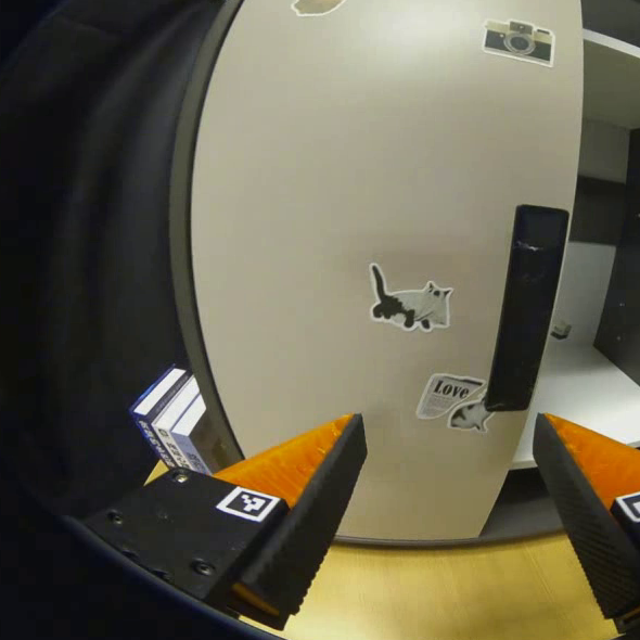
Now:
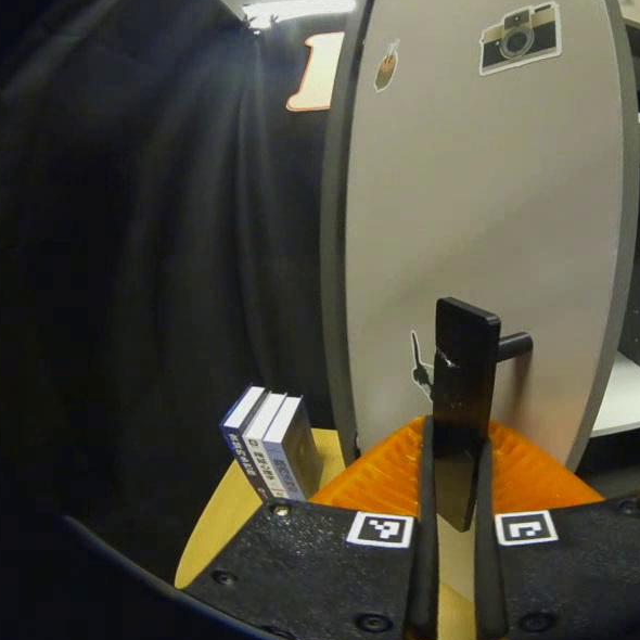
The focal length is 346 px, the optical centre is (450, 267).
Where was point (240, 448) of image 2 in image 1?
[153, 437]
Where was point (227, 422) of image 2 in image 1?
[137, 408]
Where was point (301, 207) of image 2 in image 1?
hidden
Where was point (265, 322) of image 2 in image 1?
hidden
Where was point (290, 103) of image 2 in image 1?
hidden
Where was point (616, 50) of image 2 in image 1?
moved
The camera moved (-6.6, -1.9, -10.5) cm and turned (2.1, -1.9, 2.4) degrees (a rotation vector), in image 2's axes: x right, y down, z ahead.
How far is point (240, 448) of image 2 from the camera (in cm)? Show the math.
Match in image 1: (153, 437)
Lens distortion: too large to triangulate
Depth by eye ≈ 39.5 cm
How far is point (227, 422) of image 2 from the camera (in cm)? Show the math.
Match in image 1: (137, 408)
Lens distortion: too large to triangulate
Depth by eye ≈ 39.4 cm
